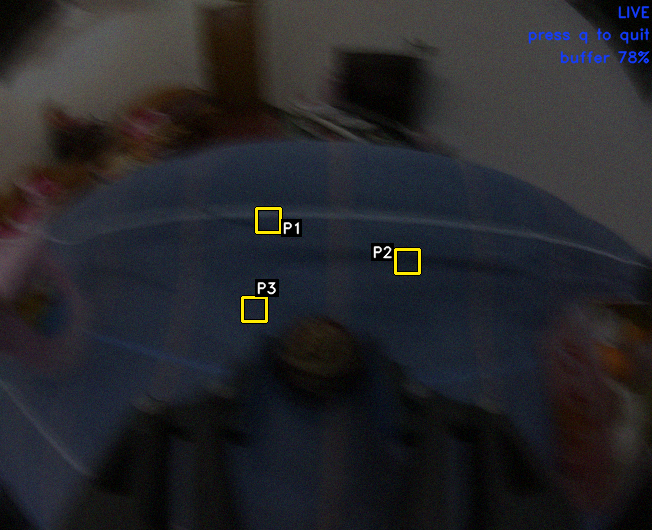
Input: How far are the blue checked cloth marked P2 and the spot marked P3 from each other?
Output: roughly 89 millimetres
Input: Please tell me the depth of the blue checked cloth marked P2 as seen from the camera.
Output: roughly 133 millimetres
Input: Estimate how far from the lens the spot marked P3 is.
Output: roughly 134 millimetres
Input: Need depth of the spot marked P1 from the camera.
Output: roughly 138 millimetres
